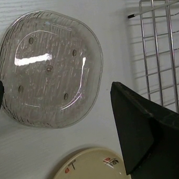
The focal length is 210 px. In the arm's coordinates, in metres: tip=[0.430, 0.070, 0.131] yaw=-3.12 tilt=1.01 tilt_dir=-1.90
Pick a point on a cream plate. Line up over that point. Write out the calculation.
Cream plate: pixel (90, 168)
Spot straight below the gripper: (13, 79)
Error right in the image ≈ 0.115 m
Error up in the image ≈ -0.136 m
Image right, in the arm's axes = (cos(yaw), sin(yaw)) = (cos(-3.12), sin(-3.12)) = (-1.000, -0.022)
Image up, in the arm's axes = (-sin(yaw), cos(yaw)) = (0.022, -1.000)
Move = error right · image right + error up · image up = 0.115 · (-1.000, -0.022) + (-0.136) · (0.022, -1.000) = (-0.118, 0.133) m
New position = tip + move = (0.430, 0.070) + (-0.118, 0.133) = (0.312, 0.203) m
Length of the move = √((-0.118)² + 0.133²) = 0.178 m
Lined up to begin with (within 0.02 m)? 0.178 ≥ 0.02, so no
